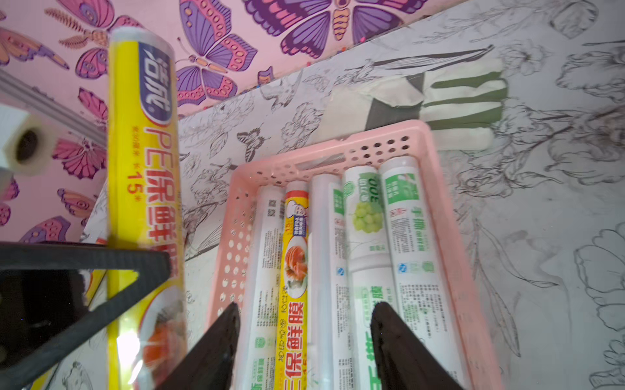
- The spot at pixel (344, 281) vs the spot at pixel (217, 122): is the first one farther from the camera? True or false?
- False
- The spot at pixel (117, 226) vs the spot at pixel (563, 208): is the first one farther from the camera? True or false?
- False
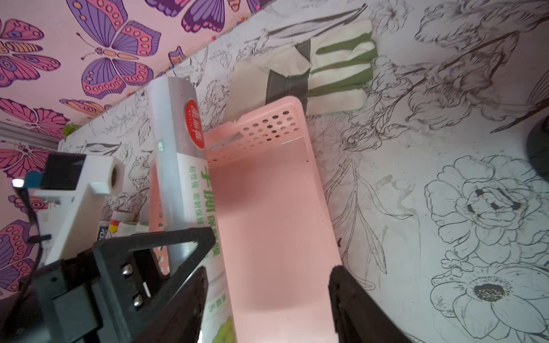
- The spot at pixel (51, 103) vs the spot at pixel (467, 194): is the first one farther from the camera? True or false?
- True
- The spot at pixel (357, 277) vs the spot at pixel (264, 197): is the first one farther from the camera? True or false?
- False
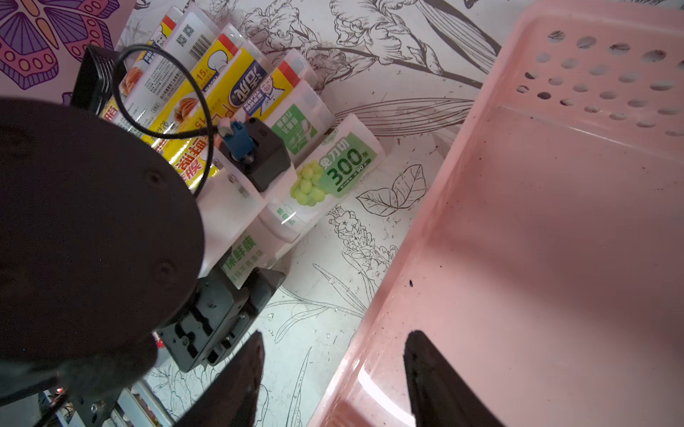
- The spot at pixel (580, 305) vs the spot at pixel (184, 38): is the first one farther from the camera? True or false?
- False
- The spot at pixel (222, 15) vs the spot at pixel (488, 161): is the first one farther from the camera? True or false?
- True
